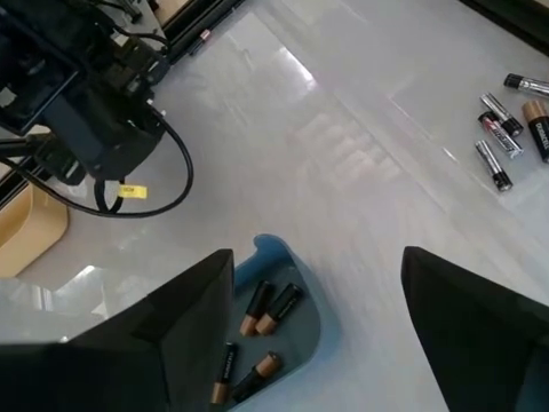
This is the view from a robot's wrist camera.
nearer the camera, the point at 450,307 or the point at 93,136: point at 450,307
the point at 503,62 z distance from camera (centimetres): 30.9
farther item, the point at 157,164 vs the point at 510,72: point at 157,164
